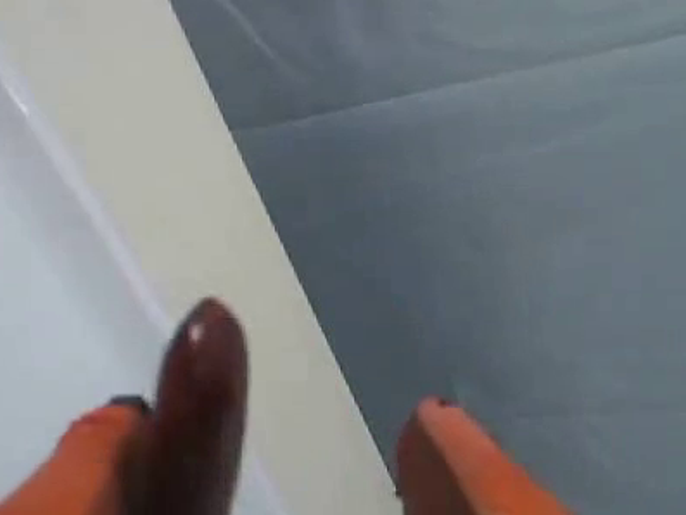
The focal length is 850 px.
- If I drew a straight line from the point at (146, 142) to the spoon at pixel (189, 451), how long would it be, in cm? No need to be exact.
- about 18 cm
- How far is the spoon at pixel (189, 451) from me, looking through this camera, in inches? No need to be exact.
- about 4 in
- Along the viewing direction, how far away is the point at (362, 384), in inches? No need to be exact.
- about 22 in
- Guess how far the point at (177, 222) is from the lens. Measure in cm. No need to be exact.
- about 28 cm
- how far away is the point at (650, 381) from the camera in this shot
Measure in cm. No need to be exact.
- about 51 cm
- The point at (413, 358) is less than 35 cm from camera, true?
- no
